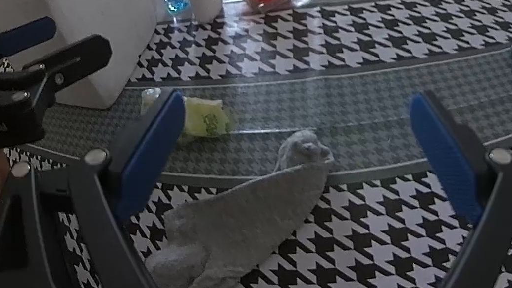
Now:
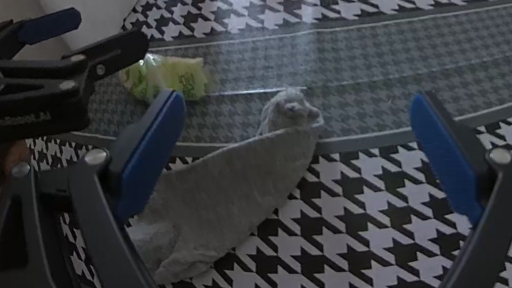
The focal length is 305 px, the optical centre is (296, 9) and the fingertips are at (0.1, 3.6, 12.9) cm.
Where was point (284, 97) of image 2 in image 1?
[301, 138]
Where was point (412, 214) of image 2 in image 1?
[408, 233]
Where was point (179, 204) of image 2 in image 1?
[208, 228]
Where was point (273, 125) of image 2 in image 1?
[290, 161]
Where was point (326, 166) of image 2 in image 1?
[336, 195]
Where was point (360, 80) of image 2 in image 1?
[363, 122]
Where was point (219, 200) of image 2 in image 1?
[245, 225]
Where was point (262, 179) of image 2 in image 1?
[282, 206]
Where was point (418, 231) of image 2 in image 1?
[414, 247]
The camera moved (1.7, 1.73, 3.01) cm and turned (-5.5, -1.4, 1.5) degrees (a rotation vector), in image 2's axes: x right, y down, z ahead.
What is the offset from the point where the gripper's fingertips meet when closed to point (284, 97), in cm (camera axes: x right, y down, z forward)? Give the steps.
In image 1: (301, 138)
Lens distortion: small
Corrected for the turn = (301, 138) rotated by (5.5, 1.4, -1.5) degrees = (311, 105)
Parallax in x = 311 - 284 = 27 px
Pixels from centre = 311 - 296 = 15 px
Depth = (focal length · move right - pixels from centre · move ahead) / parallax = (305 · 1.7 - 15 · 3.01) / 27 = (518.5 - 45.15) / 27 = 473.35 / 27 = 17.5 cm
Right of the camera ≈ -0.7 cm
Down from the camera ≈ 5.2 cm
From the fingertips = (right, down, depth) - fingertips = (-0.7, 5.2, 17.5) - (0.1, 3.6, 12.9) = (-0.8, 1.6, 4.6) cm
Would closing now pinch that exact spot? no
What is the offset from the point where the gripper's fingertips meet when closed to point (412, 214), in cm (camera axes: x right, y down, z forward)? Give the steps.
In image 1: (408, 233)
Lens distortion: too large to triangulate
Depth by eye ≈ 12.3 cm
Right of the camera ≈ 6.0 cm
Down from the camera ≈ 10.6 cm
From the fingertips = (right, down, depth) - fingertips = (6.0, 10.6, 12.3) - (0.1, 3.6, 12.9) = (5.9, 7.0, -0.6) cm
Would closing now pinch that exact spot? no
